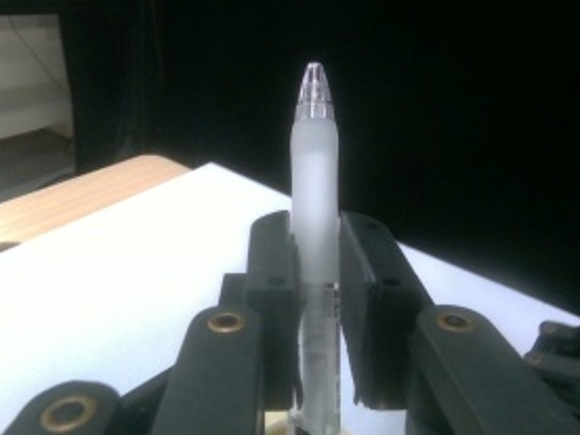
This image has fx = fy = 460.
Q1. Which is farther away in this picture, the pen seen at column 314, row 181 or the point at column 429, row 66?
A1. The point at column 429, row 66.

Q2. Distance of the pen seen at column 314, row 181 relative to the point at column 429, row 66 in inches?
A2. Roughly 26.2 inches.

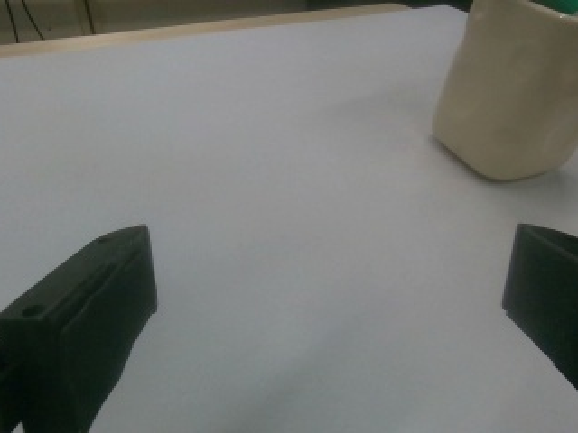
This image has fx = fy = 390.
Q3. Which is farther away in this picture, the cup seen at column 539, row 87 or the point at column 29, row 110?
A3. The point at column 29, row 110.

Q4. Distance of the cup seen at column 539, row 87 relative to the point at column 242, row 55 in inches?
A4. Roughly 11.1 inches.

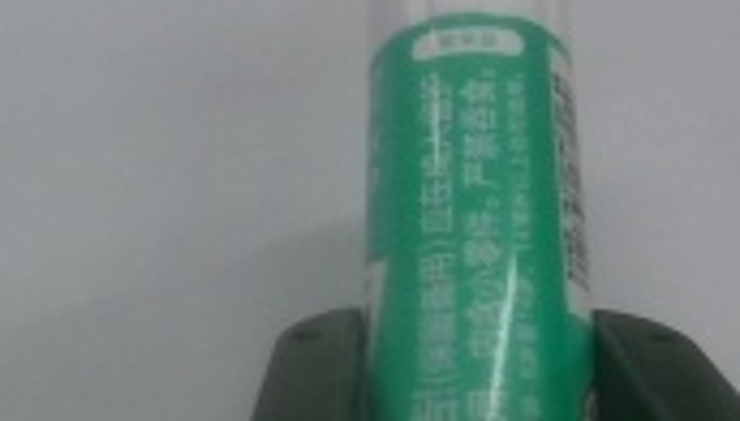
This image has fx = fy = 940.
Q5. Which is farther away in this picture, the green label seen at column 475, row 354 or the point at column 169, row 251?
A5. The point at column 169, row 251.

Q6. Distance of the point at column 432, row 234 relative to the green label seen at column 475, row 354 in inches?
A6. Roughly 0.5 inches.

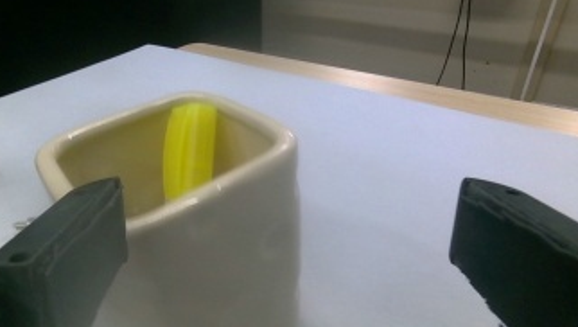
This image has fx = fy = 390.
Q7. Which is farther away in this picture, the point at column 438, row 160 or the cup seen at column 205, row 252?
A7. The point at column 438, row 160.

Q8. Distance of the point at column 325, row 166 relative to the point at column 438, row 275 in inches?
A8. Roughly 4.9 inches.

